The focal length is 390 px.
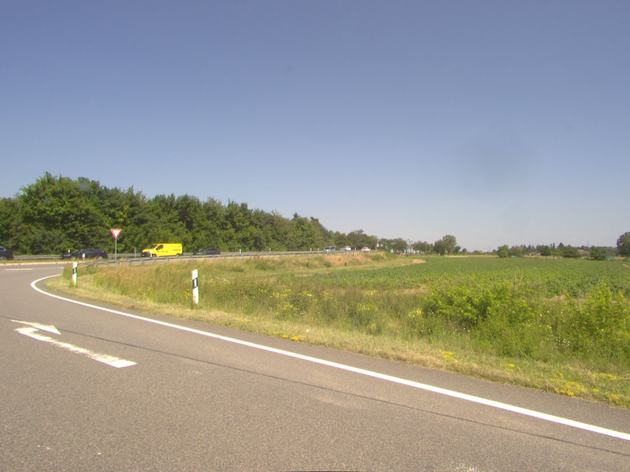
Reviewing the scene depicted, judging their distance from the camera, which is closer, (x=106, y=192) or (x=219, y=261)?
(x=219, y=261)

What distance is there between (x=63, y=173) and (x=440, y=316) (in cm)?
5490

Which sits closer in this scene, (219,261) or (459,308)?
(459,308)

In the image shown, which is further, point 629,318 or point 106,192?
point 106,192

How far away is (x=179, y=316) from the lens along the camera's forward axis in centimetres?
897

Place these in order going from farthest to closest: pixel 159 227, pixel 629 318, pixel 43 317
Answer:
pixel 159 227, pixel 43 317, pixel 629 318

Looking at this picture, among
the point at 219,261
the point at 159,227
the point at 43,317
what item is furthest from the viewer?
the point at 159,227

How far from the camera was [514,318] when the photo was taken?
8039mm

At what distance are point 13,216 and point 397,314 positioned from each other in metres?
53.0

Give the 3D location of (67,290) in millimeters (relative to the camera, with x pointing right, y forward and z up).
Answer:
(-9104, 14392, -1925)

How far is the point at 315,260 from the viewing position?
2615 inches

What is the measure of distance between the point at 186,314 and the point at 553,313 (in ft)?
26.1

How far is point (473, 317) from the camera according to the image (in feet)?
25.5

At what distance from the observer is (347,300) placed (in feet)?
34.3

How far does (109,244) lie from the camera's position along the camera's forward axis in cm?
5292

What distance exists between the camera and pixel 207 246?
65841 millimetres

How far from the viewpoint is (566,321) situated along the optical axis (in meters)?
8.06

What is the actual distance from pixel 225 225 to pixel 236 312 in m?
61.6

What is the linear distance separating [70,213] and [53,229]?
264 centimetres

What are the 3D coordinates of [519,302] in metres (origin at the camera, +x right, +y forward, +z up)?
(4.85, 9.04, -1.52)

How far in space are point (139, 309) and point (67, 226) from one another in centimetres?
4731

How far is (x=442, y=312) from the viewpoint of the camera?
9.01 metres

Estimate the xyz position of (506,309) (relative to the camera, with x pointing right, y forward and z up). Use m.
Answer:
(4.38, 8.72, -1.62)
